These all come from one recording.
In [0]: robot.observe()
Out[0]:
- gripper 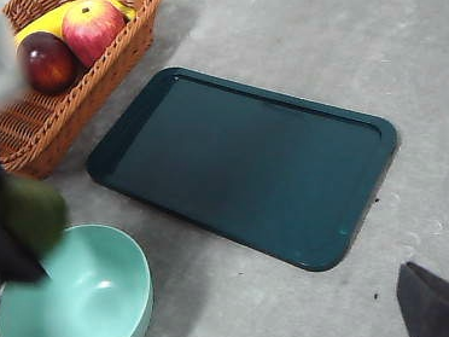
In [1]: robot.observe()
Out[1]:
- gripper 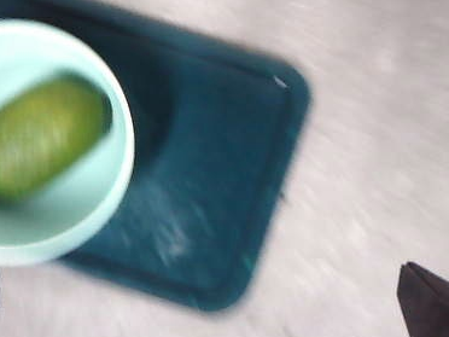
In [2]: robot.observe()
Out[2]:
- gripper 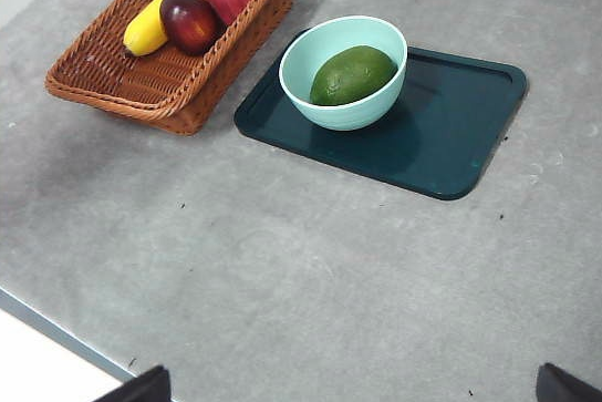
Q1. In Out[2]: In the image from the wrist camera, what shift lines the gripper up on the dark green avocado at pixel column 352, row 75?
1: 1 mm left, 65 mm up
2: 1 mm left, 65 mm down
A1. 1

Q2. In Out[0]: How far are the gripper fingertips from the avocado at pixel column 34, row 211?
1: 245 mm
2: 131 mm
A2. 1

